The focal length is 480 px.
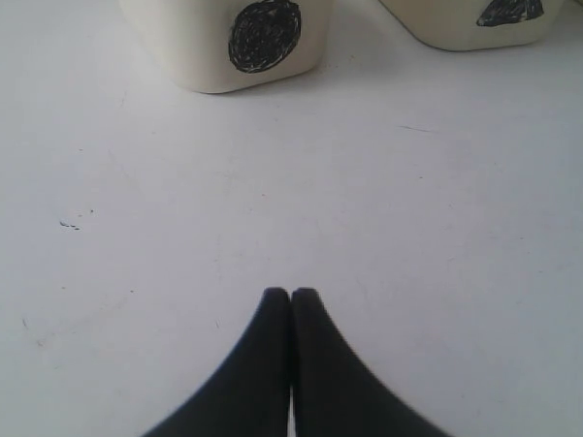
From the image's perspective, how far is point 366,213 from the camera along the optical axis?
1.059 feet

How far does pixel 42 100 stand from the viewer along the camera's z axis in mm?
393

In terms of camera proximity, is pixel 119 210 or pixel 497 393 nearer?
pixel 497 393

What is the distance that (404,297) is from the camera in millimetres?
278

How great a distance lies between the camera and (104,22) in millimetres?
499

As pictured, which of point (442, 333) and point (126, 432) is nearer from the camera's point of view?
point (126, 432)

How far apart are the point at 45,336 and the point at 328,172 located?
0.206 meters

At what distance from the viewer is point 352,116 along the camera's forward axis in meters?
0.403

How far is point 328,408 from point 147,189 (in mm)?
281

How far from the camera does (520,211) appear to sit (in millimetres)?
333

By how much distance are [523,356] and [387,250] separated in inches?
3.59

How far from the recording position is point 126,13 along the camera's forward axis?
0.456 meters

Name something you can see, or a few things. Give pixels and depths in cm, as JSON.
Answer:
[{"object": "circle bin", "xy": [228, 34], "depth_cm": 36.1}, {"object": "triangle bin", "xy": [479, 14], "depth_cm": 45.3}]

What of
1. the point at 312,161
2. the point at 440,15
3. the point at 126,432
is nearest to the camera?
the point at 126,432

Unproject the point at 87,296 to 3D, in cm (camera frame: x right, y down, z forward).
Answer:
(-11.2, 4.3, 26.6)

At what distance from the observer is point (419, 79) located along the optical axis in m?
0.453

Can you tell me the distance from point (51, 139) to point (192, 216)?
0.454ft

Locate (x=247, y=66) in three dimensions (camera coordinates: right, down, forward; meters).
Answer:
(-0.036, -0.126, 0.391)
